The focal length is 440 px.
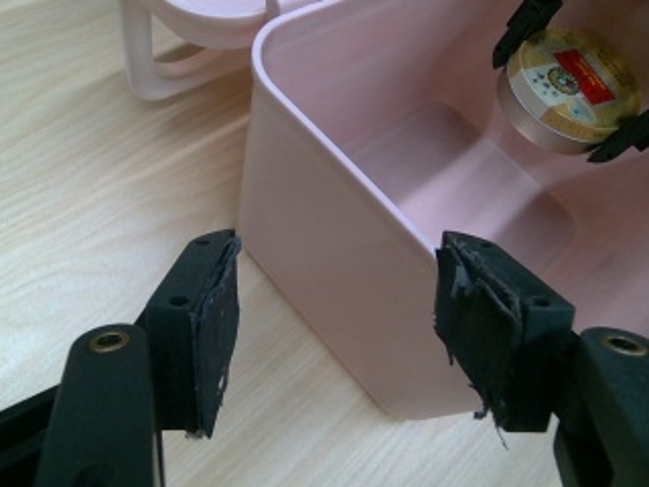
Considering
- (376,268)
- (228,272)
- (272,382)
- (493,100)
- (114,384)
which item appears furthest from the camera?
(493,100)

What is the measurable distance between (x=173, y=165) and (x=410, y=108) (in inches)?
6.84

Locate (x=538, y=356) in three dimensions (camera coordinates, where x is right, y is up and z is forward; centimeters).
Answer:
(3.5, -1.9, 7.4)

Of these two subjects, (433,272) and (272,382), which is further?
(272,382)

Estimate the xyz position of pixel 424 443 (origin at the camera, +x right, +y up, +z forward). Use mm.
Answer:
(51, -103, 229)

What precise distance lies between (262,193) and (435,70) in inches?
6.99

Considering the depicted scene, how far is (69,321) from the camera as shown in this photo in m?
0.211

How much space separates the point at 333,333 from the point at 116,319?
11.0cm

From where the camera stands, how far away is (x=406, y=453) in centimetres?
22.5

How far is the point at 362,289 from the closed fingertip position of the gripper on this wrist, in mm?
62

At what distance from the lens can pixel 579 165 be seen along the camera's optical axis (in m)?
0.300

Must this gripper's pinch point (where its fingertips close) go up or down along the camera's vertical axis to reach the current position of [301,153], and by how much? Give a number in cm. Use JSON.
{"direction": "up", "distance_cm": 3.8}

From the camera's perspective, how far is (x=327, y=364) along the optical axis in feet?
0.768

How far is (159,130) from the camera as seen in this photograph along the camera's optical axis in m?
0.273

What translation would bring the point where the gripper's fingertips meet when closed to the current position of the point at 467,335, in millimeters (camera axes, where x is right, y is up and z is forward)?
(25, -11, -23)

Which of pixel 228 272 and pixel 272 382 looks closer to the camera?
pixel 228 272

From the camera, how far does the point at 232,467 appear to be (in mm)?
201

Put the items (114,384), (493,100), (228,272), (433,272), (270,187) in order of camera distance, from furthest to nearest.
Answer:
(493,100) → (270,187) → (433,272) → (228,272) → (114,384)

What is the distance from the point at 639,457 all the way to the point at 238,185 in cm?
24.3

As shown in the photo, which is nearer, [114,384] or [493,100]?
[114,384]

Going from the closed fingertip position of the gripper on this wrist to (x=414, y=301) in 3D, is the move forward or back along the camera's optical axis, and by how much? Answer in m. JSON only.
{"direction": "forward", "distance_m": 0.039}

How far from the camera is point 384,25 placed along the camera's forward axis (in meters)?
0.211

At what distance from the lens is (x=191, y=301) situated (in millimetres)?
73

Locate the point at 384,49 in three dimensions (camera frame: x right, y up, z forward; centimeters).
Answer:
(3.1, 10.0, 22.9)

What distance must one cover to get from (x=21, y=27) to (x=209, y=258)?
30.3 centimetres

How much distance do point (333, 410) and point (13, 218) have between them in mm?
197

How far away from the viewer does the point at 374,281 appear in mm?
164
